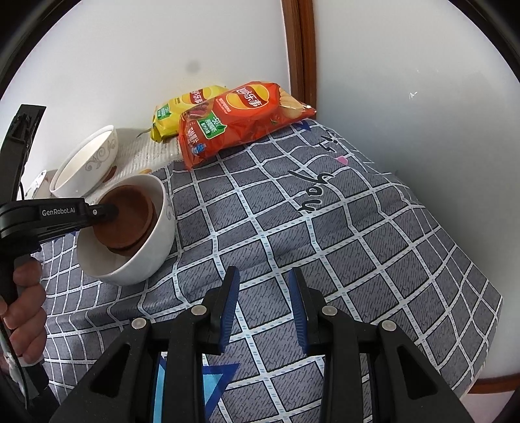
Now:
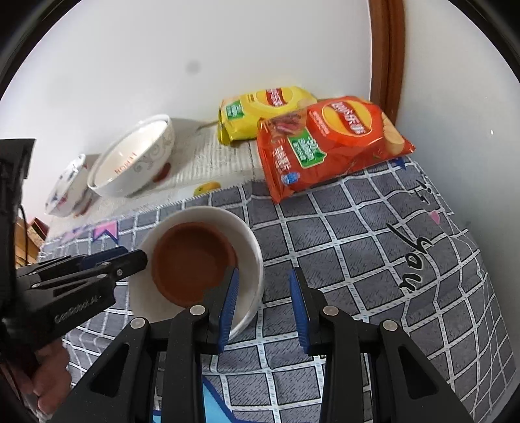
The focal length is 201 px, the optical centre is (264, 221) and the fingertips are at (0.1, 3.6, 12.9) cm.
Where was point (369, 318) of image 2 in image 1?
[267, 238]
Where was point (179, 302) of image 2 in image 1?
[115, 248]
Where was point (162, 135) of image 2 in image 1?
[107, 139]
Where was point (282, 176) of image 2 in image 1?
[192, 149]
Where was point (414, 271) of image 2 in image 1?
[314, 198]
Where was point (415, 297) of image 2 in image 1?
[317, 217]
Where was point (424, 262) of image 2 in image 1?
[325, 189]
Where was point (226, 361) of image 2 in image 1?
[150, 298]
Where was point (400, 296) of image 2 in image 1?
[298, 216]
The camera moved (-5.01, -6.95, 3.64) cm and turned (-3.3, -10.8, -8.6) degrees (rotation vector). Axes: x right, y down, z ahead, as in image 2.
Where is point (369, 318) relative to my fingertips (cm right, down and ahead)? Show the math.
Match in image 1: (267, 238)
Lens distortion: too large to triangulate
Estimated depth: about 12.9 cm
Right of the camera: about 8.3 cm
Down from the camera: about 7.6 cm
From the fingertips = (right, down, depth) - fingertips = (8.3, 7.6, 12.9) - (0.1, 3.6, 12.9) = (8.2, 4.0, 0.0) cm
Would the fingertips close on that exact spot? no
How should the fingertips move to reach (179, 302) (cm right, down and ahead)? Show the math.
Match in image 1: (115, 248)
Lens distortion: too large to triangulate
Estimated depth: about 13.9 cm
Right of the camera: about -6.7 cm
Down from the camera: about 6.4 cm
From the fingertips = (right, down, depth) - fingertips = (-6.7, 6.4, 13.9) - (0.1, 3.6, 12.9) = (-6.8, 2.8, 1.0) cm
Would the fingertips close on that exact spot? no
